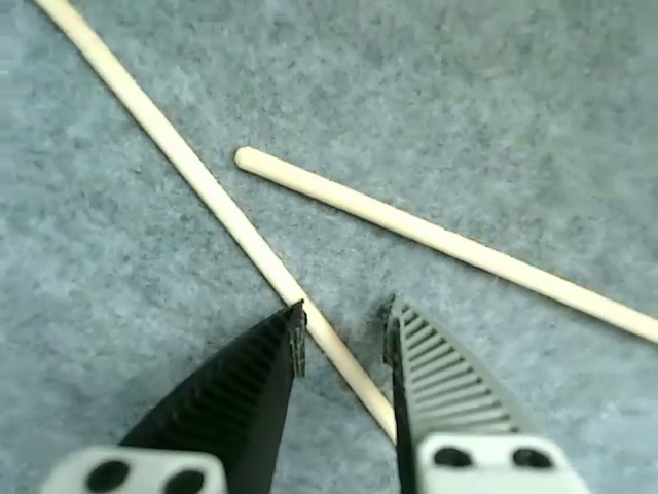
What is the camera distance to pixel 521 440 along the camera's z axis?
3.07 inches

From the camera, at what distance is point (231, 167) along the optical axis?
0.459ft

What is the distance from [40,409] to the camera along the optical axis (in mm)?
159

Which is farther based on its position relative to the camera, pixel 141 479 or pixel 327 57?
pixel 327 57

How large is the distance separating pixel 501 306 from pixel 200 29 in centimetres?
12.4

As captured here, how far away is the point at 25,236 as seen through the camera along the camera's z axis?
141mm

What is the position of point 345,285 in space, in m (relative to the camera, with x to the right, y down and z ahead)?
(0.006, 0.012, 0.150)

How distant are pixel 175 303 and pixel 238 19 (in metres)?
0.09

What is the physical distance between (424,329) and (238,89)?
0.09 meters

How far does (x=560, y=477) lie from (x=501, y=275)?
0.269 ft

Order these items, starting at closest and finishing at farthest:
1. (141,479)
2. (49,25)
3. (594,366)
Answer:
(141,479) → (49,25) → (594,366)

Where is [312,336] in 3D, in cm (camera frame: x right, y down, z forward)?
(-0.5, 2.9, 15.2)

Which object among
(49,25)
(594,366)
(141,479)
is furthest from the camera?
(594,366)

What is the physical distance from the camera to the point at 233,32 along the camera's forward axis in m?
0.13

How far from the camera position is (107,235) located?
0.465 feet

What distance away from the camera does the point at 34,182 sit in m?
0.14

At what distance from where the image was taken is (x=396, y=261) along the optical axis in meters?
0.15

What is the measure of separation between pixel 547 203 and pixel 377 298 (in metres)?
0.06

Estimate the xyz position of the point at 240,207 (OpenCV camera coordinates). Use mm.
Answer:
(-27, -12, 143)

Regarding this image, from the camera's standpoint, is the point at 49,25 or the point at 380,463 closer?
the point at 49,25

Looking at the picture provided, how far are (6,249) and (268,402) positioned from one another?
3.96 inches

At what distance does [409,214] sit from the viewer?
144 millimetres
